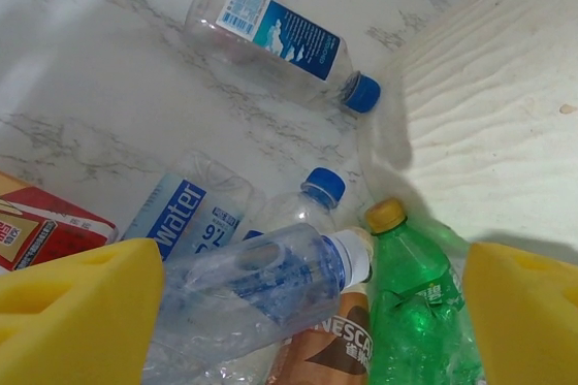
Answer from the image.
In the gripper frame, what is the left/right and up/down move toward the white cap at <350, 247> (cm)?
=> 2.1 to the right, 9.8 down
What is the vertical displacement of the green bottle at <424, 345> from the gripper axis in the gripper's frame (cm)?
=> 16.5 down
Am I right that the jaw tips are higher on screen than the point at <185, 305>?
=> yes
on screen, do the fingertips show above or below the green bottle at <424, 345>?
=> above
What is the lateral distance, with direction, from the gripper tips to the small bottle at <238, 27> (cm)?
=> 5.5 to the left
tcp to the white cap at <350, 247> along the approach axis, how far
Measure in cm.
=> 10.4
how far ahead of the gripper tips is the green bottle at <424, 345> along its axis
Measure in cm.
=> 8.7
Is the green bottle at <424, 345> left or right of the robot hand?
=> right
